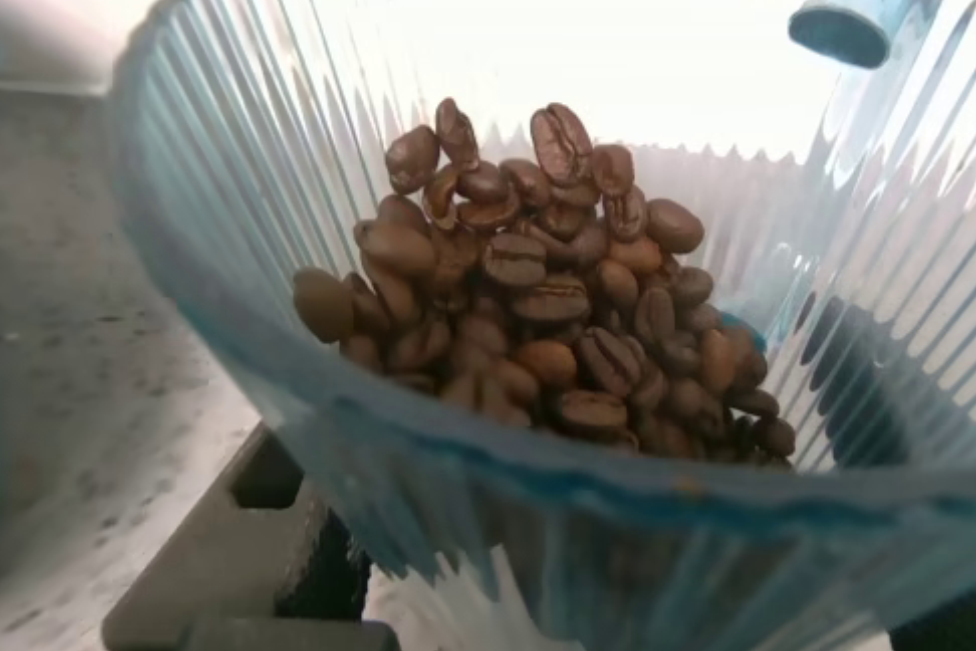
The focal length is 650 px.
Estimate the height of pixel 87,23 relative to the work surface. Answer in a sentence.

Its height is 2.0 cm.

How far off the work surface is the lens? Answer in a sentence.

The camera is at 16.4 cm.

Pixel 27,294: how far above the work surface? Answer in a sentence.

Its height is 0.0 cm.

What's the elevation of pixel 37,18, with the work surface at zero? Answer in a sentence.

Its height is 1.9 cm.

